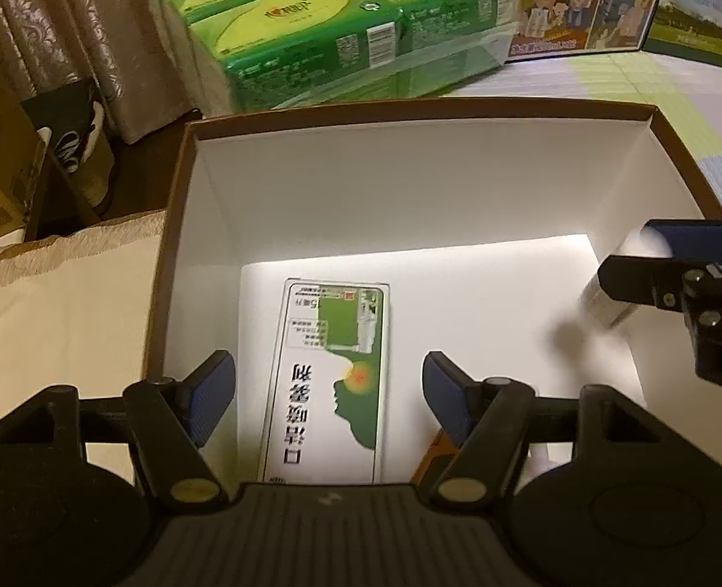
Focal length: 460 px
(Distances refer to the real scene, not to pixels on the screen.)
The spot at <329, 180> and the spot at <111, 191> sit about 130.2cm from each other.
Between the spot at <401, 393> and the spot at <694, 241>, the greater distance from the camera belongs to the spot at <401, 393>.
The distance from the spot at <309, 226> to the spot at <284, 7> is 16.2cm.
When the spot at <599, 147> and the spot at <284, 7> are compared by distance to the camera, the closer is the spot at <599, 147>.
The spot at <329, 180> has a depth from the camera of 22.4cm.
Measured from the camera, the farther of the spot at <309, 226> and the spot at <111, 191> is the spot at <111, 191>.
Taking depth into account, the spot at <694, 241> and the spot at <401, 393> are 16.6cm apart.
